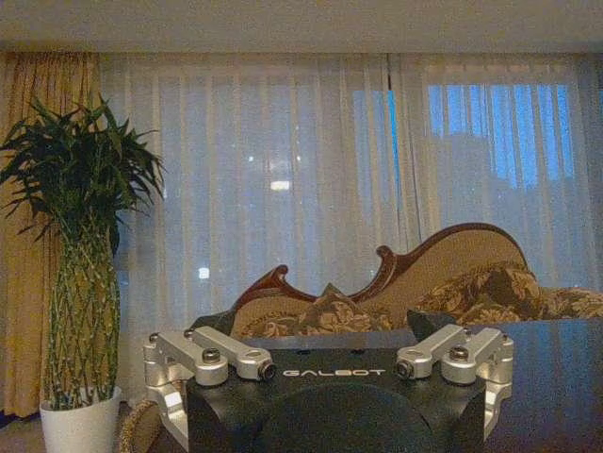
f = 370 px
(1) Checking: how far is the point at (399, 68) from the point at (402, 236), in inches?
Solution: Around 50.2 in
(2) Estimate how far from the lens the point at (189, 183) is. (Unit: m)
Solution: Around 2.607 m
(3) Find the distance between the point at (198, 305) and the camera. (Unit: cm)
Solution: Around 256.1 cm
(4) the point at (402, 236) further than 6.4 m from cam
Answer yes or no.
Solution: No
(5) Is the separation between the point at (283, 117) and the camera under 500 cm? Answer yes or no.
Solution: Yes
